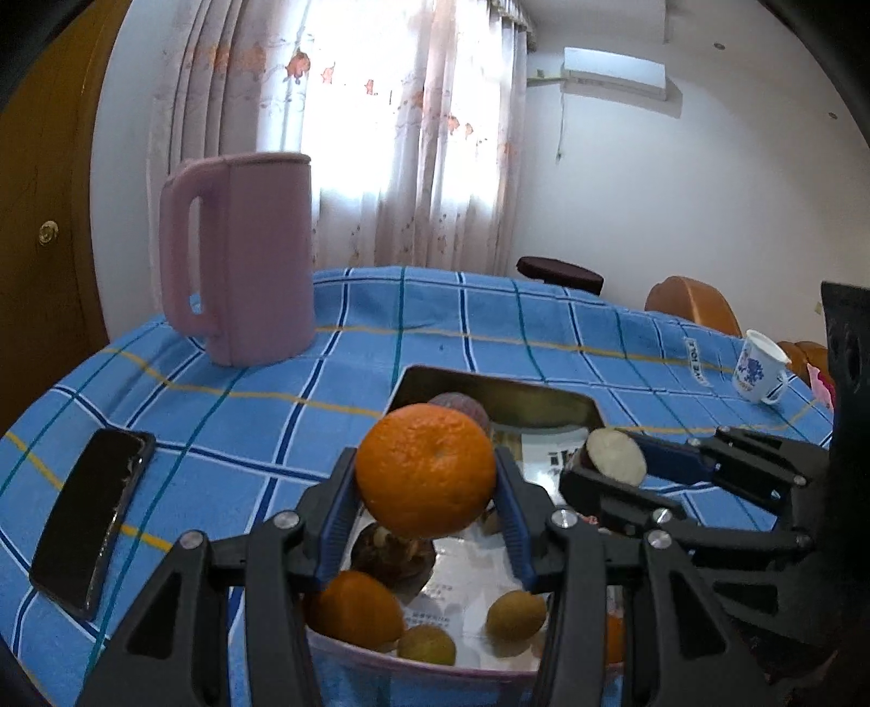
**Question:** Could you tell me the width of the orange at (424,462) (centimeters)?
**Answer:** 4.4 cm

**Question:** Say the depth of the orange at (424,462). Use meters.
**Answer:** 0.093 m

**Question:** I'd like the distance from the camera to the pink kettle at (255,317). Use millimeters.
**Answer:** 295 mm

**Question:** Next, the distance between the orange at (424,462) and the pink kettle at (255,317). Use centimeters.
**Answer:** 27.4 cm

